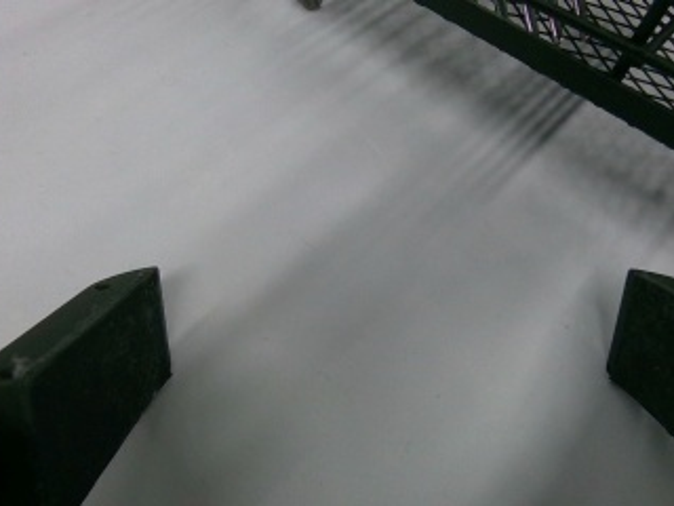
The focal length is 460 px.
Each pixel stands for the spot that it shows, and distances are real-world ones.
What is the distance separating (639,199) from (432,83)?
2.86 inches

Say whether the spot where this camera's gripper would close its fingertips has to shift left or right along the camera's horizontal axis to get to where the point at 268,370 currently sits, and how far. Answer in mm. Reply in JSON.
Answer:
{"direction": "left", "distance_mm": 29}

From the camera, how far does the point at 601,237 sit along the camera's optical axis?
126 mm

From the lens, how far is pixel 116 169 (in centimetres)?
13.5

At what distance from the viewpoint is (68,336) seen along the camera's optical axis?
0.061 m

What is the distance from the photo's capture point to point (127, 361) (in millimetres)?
74

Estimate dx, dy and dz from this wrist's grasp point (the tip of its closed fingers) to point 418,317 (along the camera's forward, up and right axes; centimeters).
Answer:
(0.3, -0.9, 0.8)

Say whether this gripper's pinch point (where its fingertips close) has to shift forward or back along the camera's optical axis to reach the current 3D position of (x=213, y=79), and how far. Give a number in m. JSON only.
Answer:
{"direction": "forward", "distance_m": 0.038}

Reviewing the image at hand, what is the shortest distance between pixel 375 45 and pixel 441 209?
0.224 feet

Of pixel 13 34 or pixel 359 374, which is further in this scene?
pixel 13 34

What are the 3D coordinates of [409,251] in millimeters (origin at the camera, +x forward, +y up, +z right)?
(124, 0, 20)

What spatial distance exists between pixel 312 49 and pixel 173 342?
0.349 ft

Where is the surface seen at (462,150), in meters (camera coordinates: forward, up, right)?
(0.139, 0.031, 0.038)

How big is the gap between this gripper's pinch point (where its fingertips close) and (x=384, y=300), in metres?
0.006

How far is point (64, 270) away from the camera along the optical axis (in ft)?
0.393

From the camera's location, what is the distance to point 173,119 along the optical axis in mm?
143

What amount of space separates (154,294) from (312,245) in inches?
1.95

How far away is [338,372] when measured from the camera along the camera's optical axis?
110 mm

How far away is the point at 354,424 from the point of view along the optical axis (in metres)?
0.104

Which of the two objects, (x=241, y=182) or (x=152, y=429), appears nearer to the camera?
(x=152, y=429)

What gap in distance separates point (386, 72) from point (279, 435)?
116mm

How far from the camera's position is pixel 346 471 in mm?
100

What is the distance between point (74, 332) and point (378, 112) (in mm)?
111

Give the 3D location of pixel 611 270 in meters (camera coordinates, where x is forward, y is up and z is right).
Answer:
(0.122, -0.005, 0.075)

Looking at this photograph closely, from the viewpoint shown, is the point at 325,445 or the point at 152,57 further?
the point at 152,57
